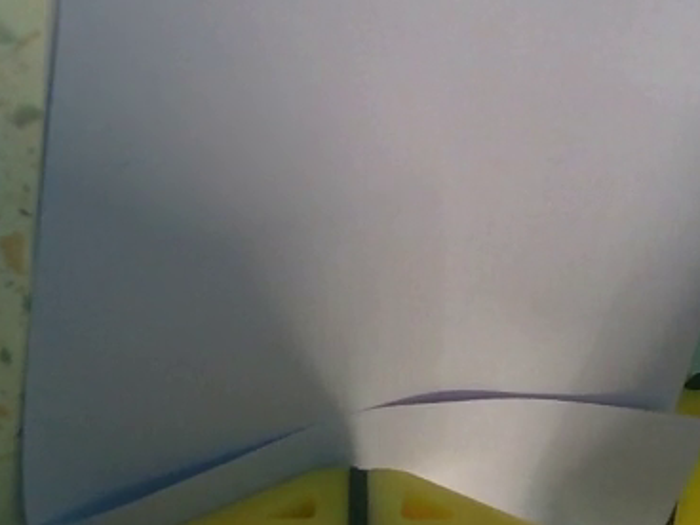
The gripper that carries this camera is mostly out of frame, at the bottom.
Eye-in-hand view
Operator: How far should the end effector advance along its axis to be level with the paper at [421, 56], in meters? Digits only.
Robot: 0.012
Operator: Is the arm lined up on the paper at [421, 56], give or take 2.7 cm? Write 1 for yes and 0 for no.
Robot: 0
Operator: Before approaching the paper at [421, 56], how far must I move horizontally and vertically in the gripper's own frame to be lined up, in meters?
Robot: 0.006 right, 0.054 up
